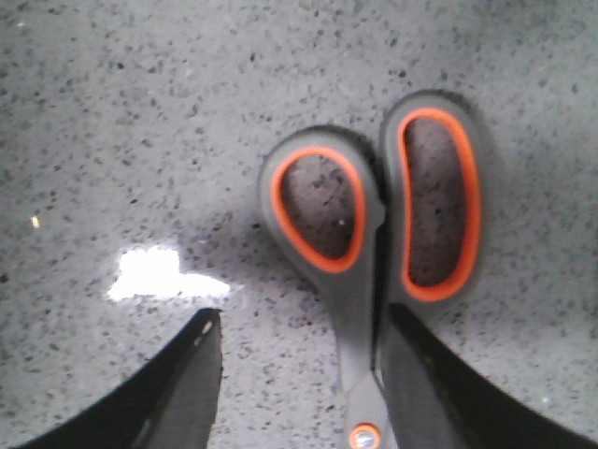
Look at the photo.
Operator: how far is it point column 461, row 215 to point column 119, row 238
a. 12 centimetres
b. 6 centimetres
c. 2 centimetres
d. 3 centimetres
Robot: a.
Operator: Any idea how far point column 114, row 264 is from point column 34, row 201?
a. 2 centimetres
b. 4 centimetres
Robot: b.
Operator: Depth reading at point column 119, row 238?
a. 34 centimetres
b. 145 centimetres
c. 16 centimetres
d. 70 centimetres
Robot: c.
